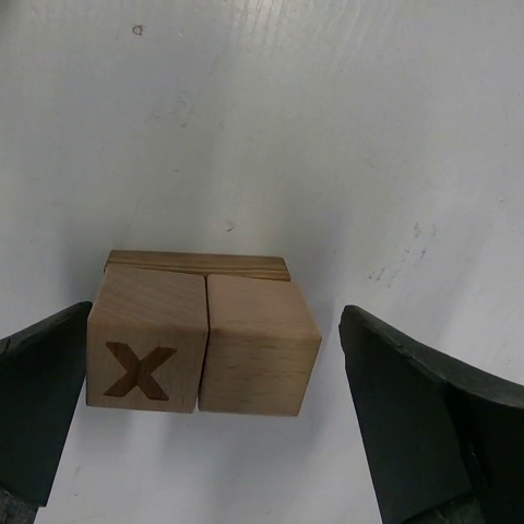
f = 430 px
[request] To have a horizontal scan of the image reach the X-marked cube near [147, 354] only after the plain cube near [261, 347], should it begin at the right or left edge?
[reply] right
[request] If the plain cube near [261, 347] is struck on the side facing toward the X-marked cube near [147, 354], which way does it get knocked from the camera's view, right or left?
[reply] right
